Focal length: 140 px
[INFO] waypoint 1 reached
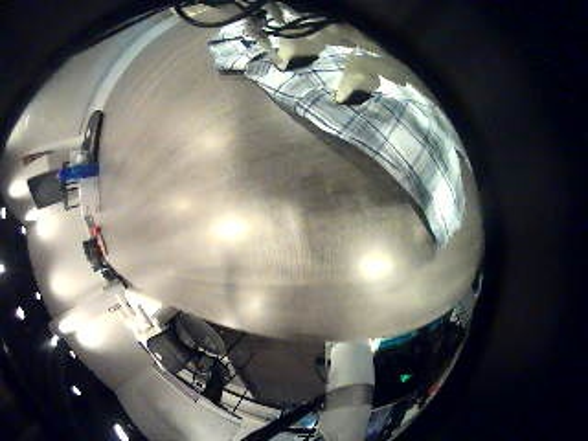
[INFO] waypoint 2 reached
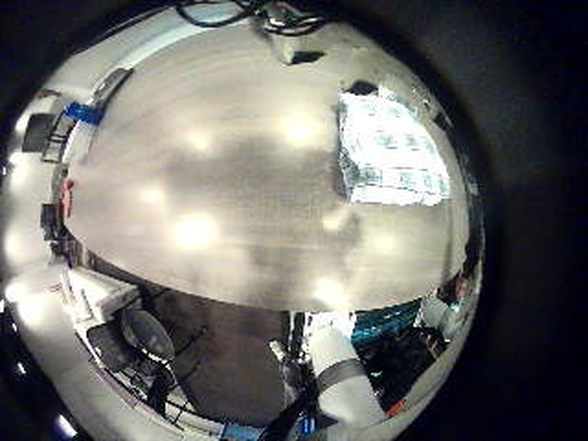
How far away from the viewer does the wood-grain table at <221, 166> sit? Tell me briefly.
Approximately 19.3cm.
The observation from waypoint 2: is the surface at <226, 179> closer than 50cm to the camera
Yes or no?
yes
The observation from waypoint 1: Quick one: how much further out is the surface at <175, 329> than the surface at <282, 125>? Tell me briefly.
98.9cm behind.
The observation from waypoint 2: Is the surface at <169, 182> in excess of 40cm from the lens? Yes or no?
no
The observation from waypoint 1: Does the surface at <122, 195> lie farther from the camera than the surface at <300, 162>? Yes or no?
yes
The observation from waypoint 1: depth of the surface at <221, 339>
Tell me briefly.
89.6cm, roughly.
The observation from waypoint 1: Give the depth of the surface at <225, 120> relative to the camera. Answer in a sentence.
It's 12.3cm away.
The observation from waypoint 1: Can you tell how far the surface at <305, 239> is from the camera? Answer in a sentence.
The surface at <305, 239> sits about 12.7cm away.
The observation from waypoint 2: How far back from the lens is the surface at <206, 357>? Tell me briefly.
Approximately 123.1cm.
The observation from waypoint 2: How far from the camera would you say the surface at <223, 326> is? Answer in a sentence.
It's about 110.2cm away.
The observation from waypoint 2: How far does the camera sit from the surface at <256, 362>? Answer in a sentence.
That's 110.1cm.
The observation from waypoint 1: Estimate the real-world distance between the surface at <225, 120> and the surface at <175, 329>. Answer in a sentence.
I get 147.4cm.
